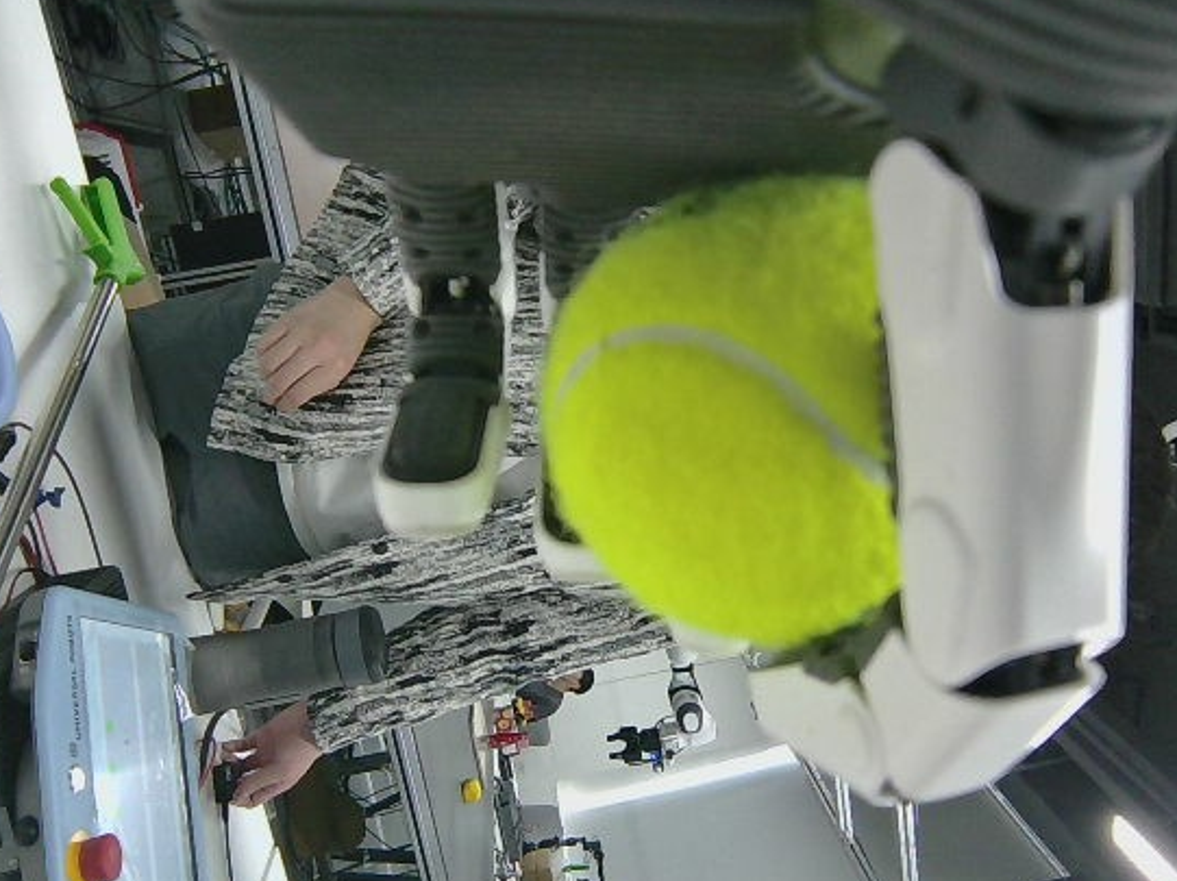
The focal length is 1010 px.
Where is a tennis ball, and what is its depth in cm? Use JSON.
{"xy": [712, 394], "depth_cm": 10.0}
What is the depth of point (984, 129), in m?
0.071
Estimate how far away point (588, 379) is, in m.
0.109
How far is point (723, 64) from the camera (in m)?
0.085
